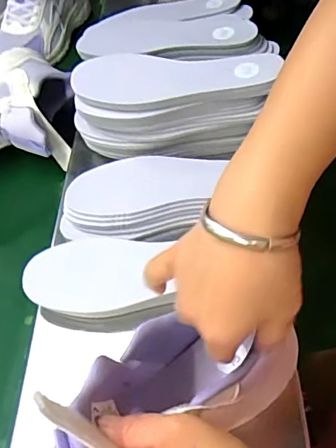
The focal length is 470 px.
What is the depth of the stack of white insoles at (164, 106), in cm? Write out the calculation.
Endpoints: (70, 77), (276, 77)
Real span ~ 23.6 cm
Span in the image = 276 - 70 = 206 px
Depth = focal length * real span / span in the image = 470 * 23.6 / 206 = 53.8 cm
